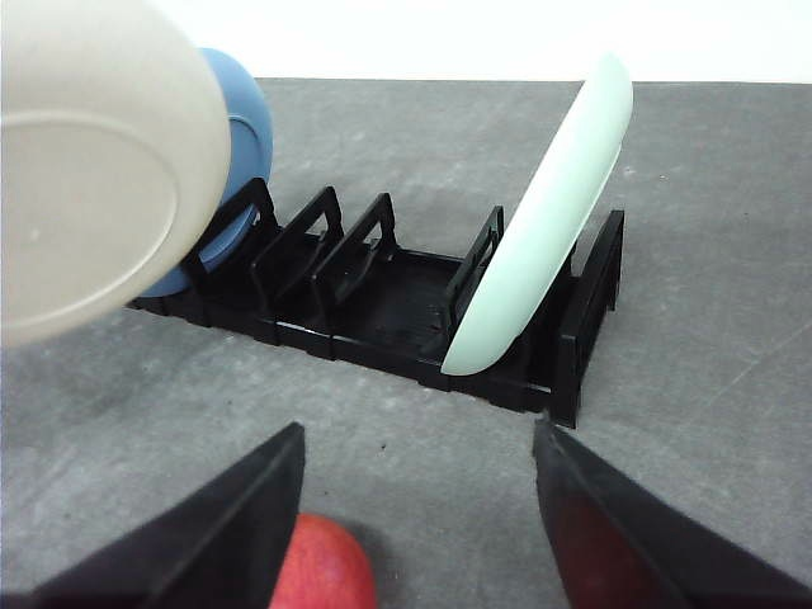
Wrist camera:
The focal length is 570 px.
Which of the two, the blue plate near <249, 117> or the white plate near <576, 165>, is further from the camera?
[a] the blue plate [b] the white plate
[a]
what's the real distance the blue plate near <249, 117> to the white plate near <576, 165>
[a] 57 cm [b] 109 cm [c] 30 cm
[c]
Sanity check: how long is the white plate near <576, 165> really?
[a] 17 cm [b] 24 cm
[a]
